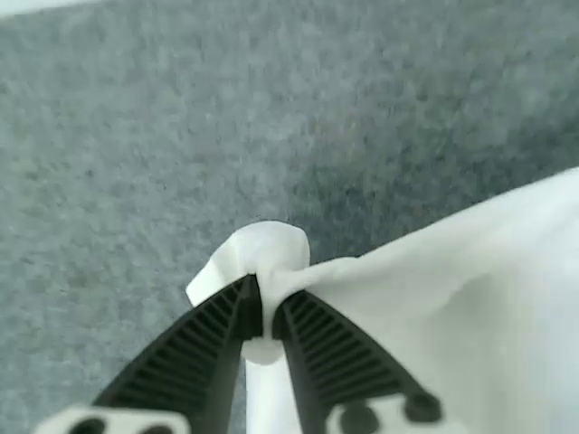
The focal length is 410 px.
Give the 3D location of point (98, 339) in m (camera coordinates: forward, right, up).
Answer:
(0.223, -0.103, -0.066)

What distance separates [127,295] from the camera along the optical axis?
227 millimetres

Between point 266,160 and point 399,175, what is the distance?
0.248ft

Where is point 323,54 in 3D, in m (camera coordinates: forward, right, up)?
(0.249, 0.021, 0.100)

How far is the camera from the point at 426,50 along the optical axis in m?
0.242

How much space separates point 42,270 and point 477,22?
0.959ft

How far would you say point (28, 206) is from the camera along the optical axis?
24.6 centimetres

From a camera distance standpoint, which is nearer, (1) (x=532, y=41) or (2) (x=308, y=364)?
(2) (x=308, y=364)

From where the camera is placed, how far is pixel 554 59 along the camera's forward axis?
23.2 centimetres

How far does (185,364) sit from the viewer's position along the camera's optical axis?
3.58 inches

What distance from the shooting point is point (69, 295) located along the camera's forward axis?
230 mm

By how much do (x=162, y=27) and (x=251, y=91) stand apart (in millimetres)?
78

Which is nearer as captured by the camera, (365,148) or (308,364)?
(308,364)

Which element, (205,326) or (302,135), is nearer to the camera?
(205,326)

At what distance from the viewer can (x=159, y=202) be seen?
0.237m

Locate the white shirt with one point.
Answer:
(434,299)

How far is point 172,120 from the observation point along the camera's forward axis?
24.9 centimetres

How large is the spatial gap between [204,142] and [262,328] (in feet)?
0.484
